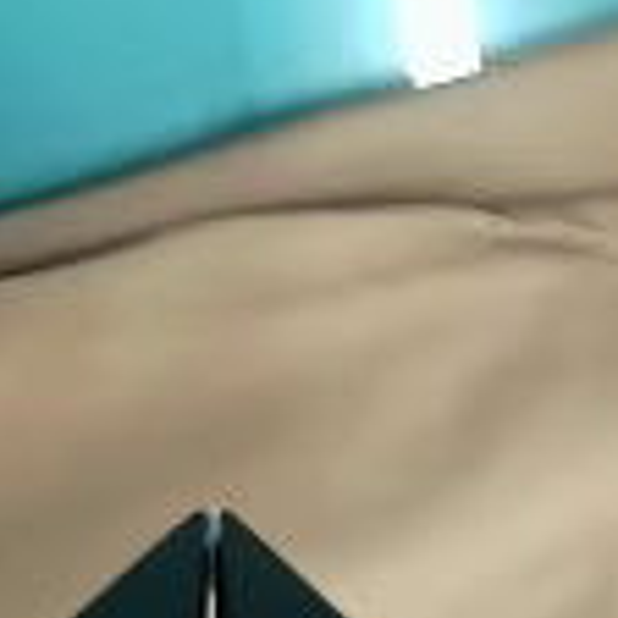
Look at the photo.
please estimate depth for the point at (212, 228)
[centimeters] 27.7
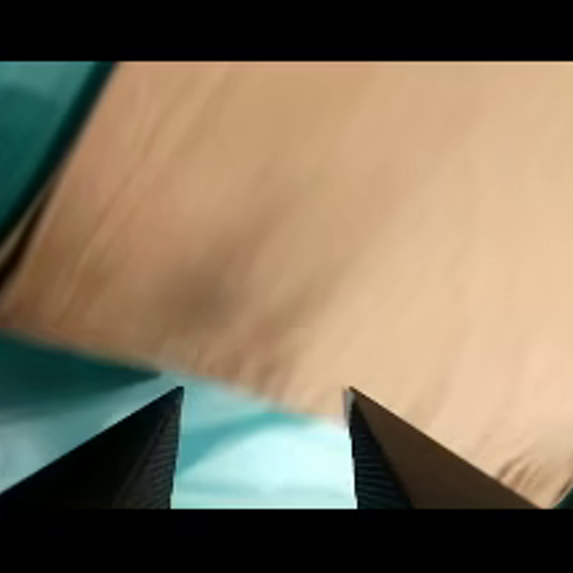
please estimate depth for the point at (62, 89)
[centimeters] 11.2
